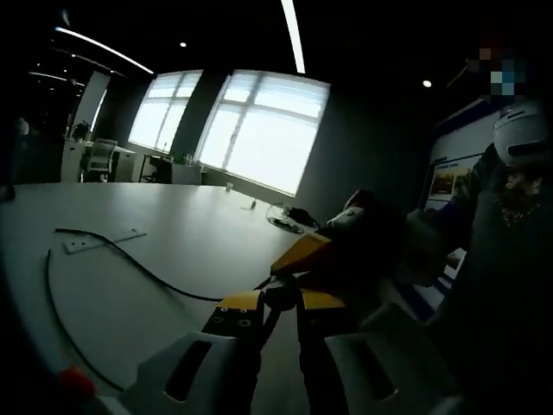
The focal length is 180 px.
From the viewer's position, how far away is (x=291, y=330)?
12.94 inches

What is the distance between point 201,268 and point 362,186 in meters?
2.182

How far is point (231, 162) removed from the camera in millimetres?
2701

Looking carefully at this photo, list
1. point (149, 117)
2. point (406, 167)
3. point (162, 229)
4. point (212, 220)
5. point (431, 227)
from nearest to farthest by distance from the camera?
point (431, 227)
point (162, 229)
point (212, 220)
point (406, 167)
point (149, 117)

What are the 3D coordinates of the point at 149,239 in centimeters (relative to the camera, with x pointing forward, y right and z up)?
(45.1, -39.8, -8.9)

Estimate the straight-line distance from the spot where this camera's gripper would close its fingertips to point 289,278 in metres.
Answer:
0.015

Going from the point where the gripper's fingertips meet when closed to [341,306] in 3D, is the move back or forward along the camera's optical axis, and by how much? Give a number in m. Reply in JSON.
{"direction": "back", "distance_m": 0.032}

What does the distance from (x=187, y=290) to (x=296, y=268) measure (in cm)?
32.4

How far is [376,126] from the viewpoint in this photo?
6.674 feet

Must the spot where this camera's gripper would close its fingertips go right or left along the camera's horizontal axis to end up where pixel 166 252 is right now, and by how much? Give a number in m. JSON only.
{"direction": "left", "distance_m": 0.321}

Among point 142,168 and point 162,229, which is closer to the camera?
point 162,229

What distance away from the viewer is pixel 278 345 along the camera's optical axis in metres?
0.277

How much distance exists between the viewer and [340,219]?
0.535 feet

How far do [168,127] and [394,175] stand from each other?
4.083 metres

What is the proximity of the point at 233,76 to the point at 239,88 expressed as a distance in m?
0.363

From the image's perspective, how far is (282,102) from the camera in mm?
2430

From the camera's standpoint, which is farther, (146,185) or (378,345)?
(146,185)

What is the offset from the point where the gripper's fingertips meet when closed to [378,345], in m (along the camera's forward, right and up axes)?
(0.091, 0.158, -0.164)

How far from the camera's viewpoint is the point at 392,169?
2024 mm

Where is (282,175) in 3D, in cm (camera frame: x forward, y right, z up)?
(252.3, 3.4, 47.2)

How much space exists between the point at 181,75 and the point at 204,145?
6.858ft

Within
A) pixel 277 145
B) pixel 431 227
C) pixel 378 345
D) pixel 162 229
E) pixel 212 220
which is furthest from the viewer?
pixel 277 145

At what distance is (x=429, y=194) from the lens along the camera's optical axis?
1.616m

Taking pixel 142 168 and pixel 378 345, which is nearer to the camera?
pixel 378 345

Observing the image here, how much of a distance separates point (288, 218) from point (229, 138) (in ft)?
6.004

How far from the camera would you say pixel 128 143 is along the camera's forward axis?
126.99 inches

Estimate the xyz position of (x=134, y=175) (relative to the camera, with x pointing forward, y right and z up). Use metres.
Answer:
(3.136, -3.294, 0.788)
